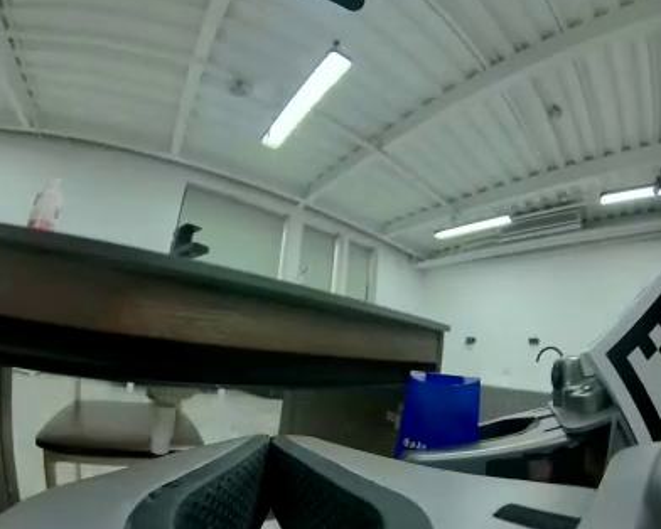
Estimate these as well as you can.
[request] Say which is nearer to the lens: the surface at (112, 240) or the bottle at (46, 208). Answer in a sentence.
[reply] Of the surface at (112, 240) and the bottle at (46, 208), the shallower in depth is the bottle at (46, 208).
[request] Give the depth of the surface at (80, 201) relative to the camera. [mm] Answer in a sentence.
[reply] Relative to the camera, the surface at (80, 201) sits at a depth of 1988 mm.
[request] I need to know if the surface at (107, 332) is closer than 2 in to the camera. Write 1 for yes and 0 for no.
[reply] 0
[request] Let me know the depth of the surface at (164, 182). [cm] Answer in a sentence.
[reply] In this image, the depth of the surface at (164, 182) is roughly 270.8 cm.
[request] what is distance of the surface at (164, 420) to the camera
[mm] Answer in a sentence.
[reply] In this image, the depth of the surface at (164, 420) is roughly 293 mm.
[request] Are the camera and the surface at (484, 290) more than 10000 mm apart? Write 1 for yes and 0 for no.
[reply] 0
